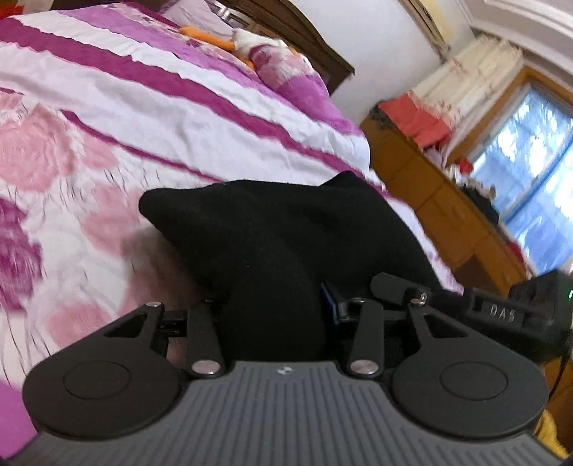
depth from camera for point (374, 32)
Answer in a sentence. Seen from the camera, point (374, 32) lies at a depth of 182.0 cm.
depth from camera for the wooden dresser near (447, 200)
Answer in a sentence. Seen from the camera, the wooden dresser near (447, 200) lies at a depth of 161.1 cm.
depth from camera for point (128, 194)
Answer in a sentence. Seen from the camera, point (128, 194) lies at a depth of 22.6 cm.
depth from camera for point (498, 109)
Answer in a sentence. Seen from the camera, point (498, 109) lies at a depth of 170.9 cm.
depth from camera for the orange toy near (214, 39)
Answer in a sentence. Seen from the camera, the orange toy near (214, 39) lies at a depth of 118.1 cm.
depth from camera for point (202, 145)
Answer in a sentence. Seen from the camera, point (202, 145) lies at a depth of 35.6 cm.
